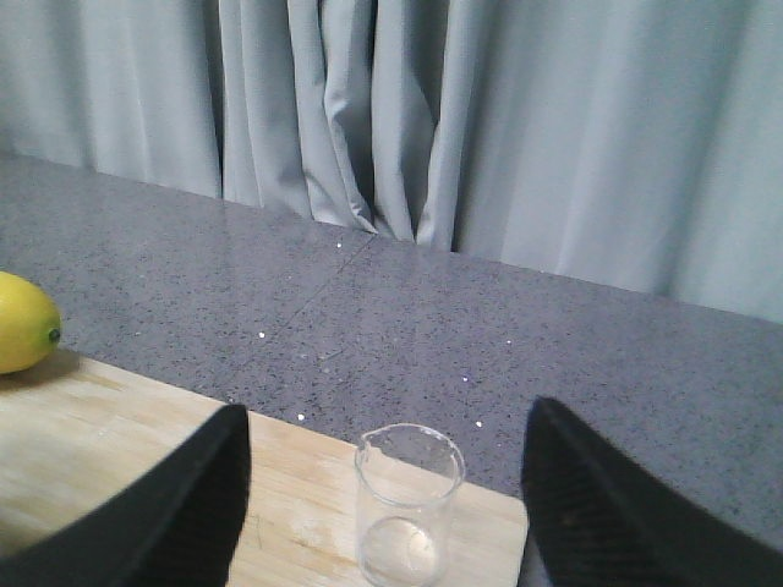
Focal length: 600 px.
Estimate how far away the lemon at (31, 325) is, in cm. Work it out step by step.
Actual size ≈ 5.2 cm
Endpoints: (31, 283), (31, 367)
Size in pixels = 367 - 283 = 84 px
Depth = focal length · actual size / size in pixels = 600 · 5.2 / 84 = 37.1 cm
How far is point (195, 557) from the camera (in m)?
0.081
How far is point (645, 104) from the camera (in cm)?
52.4
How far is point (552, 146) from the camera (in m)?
0.587
